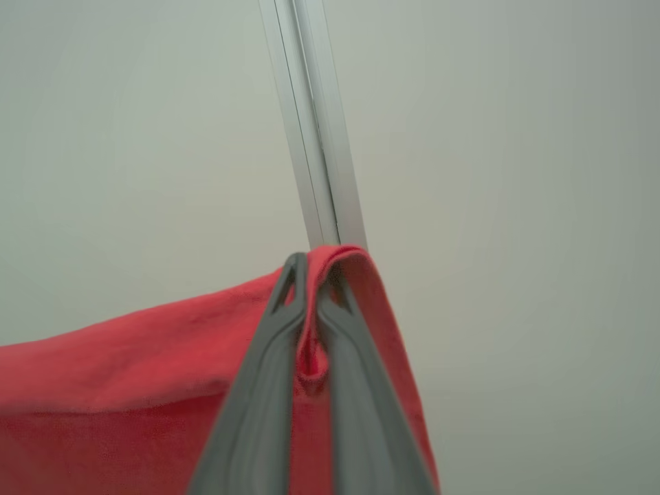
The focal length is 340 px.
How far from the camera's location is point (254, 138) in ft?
1.311

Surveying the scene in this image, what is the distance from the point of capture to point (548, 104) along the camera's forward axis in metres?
0.324

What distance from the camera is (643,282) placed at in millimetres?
332

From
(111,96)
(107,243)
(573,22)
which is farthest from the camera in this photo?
(107,243)

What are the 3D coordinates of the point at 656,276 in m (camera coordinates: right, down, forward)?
(0.319, 0.029, 0.329)

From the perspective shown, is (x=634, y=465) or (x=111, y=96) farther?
(x=111, y=96)

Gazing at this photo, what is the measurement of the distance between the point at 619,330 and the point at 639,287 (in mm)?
47

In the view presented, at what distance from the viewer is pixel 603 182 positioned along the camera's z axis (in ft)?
1.065

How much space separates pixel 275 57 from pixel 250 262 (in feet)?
0.813

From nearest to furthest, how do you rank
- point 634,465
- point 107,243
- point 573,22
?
point 573,22
point 634,465
point 107,243

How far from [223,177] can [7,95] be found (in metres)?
0.393

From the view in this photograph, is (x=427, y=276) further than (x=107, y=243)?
No

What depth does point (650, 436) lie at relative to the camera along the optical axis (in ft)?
1.166

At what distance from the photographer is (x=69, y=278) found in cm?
49.8

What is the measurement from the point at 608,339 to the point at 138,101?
24.31 inches

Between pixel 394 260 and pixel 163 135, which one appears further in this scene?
pixel 163 135

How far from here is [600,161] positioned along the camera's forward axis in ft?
1.057

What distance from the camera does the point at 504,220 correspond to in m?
0.349

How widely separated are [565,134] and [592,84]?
0.050 metres

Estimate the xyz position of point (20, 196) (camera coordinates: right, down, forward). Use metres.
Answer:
(-0.491, -0.081, 0.495)

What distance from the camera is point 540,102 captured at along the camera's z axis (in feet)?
1.065

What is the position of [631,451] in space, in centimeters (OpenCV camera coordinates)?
(33.0, 22.3, 36.2)

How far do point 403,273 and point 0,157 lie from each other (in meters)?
0.642
